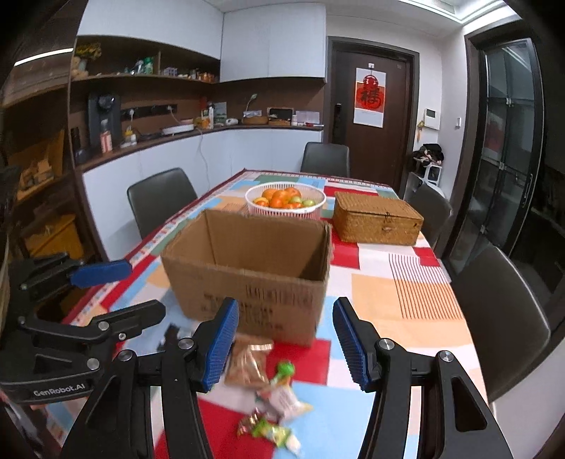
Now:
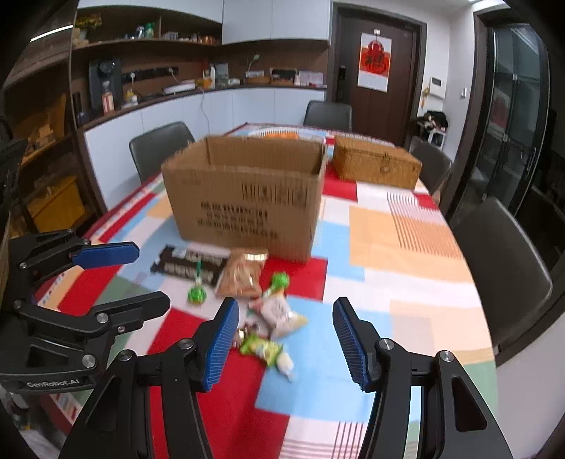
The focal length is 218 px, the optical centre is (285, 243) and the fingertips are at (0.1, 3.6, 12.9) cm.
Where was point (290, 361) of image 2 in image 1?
[298, 442]
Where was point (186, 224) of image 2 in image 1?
[190, 307]
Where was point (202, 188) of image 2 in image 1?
[204, 282]
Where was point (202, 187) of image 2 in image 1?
[204, 282]
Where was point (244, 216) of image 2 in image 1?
[248, 310]
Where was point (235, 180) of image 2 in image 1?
[238, 281]
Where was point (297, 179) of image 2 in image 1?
[303, 286]
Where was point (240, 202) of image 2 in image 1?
[245, 299]
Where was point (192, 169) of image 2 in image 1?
[193, 265]
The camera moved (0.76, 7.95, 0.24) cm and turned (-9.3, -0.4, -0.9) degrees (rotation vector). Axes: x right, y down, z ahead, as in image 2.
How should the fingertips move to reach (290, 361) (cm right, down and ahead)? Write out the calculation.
In image 1: (298, 442)
Lens distortion: too large to triangulate
Depth ≈ 21.2 cm
Right of the camera ≈ 0.5 cm
Down from the camera ≈ 12.8 cm
From the fingertips = (right, down, depth) − fingertips = (0.5, 12.8, 21.2) − (0.1, 3.6, 12.9) = (0.4, 9.2, 8.3) cm
Would closing now pinch that exact spot? no
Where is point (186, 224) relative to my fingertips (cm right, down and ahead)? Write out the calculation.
In image 1: (190, 307)
Lens distortion: too large to triangulate
Depth ≈ 33.1 cm
Right of the camera ≈ -16.2 cm
Down from the camera ≈ -3.0 cm
From the fingertips = (right, down, depth) − fingertips = (-16.2, -3.0, 33.1) − (0.1, 3.6, 12.9) = (-16.3, -6.6, 20.2) cm
Would closing now pinch that exact spot? no
